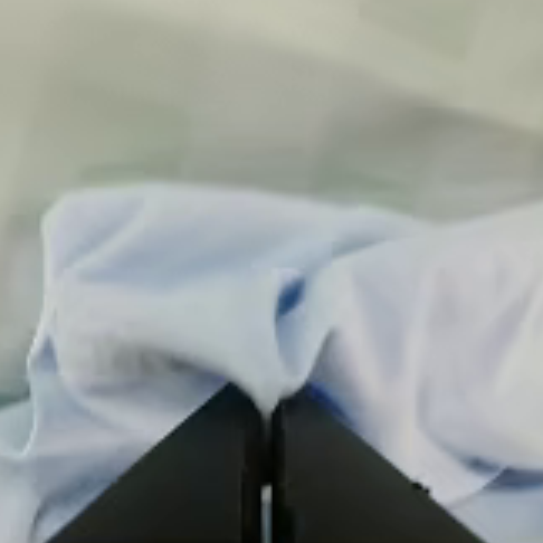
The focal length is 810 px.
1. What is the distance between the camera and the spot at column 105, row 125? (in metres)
0.206 m
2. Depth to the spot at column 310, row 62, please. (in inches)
8.9 in
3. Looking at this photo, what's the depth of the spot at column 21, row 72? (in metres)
0.195 m
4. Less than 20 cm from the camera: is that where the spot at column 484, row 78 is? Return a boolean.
false
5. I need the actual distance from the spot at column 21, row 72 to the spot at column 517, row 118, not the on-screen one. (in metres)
0.156 m
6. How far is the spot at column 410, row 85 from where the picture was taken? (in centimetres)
24.2 cm
